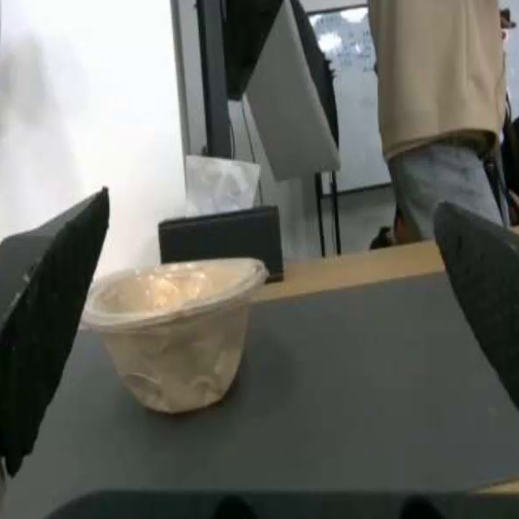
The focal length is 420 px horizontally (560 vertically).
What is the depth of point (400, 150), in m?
1.297
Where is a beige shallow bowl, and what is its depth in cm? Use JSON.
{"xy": [169, 322], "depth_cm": 24.3}
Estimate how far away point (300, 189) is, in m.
3.006
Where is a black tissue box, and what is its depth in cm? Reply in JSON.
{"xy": [242, 233], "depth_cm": 67.5}
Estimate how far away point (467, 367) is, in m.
0.314
